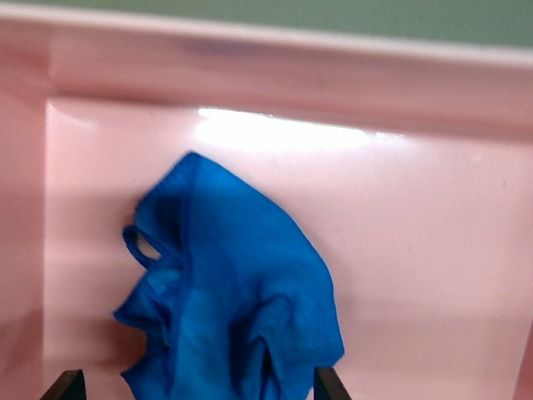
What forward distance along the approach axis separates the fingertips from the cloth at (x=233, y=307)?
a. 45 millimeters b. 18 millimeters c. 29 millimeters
a
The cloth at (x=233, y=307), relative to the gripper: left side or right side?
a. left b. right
b
